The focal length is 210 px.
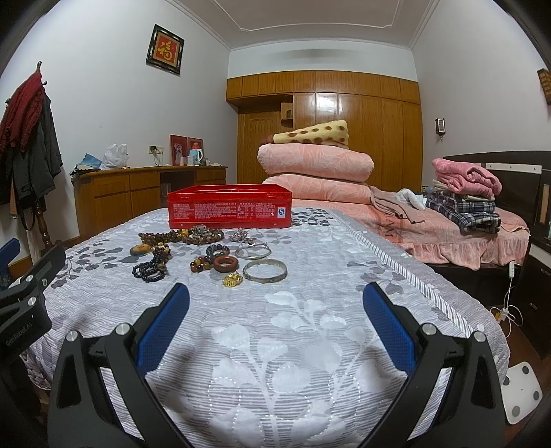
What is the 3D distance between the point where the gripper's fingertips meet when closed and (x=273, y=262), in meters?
0.122

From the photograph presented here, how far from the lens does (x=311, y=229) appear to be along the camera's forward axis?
0.403 meters

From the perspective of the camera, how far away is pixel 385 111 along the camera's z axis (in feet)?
9.345

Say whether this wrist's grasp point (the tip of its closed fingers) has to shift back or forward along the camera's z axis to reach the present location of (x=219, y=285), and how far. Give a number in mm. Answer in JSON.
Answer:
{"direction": "forward", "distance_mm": 69}

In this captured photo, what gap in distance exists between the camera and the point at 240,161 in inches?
165.90

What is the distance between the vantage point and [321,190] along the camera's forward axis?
1099mm

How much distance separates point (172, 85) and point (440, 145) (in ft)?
12.608

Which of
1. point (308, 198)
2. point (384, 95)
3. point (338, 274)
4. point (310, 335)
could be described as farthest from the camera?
point (384, 95)

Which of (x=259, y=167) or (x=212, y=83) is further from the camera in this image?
(x=259, y=167)

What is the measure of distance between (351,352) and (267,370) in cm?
5.3

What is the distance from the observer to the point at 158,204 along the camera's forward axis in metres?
1.825

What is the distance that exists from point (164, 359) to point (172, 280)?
11.0 centimetres

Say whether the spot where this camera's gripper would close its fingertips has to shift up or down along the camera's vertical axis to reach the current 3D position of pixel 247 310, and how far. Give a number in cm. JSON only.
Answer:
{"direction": "down", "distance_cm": 3.0}

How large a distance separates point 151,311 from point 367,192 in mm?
1152

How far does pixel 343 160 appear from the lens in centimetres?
103.8

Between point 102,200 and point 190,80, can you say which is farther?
point 190,80

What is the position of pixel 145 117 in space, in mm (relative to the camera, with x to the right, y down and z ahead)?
(-1528, -1259, 1875)

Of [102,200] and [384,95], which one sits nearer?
[102,200]

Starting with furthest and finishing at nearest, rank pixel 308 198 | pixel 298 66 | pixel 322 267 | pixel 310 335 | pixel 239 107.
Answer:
1. pixel 239 107
2. pixel 298 66
3. pixel 308 198
4. pixel 322 267
5. pixel 310 335

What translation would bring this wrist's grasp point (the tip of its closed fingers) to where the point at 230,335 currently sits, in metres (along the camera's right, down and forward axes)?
(-0.032, 0.037, -0.003)

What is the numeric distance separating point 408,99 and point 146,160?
412.9 cm

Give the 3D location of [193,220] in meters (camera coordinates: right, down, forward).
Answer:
(-0.157, -0.011, 0.380)

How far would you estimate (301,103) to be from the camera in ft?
10.417

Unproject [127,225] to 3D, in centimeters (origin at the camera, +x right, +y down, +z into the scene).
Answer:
(-33.7, -0.2, 39.2)

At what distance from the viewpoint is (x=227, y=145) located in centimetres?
380.6

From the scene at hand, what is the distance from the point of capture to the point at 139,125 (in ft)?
6.015

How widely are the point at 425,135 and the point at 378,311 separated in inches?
153.56
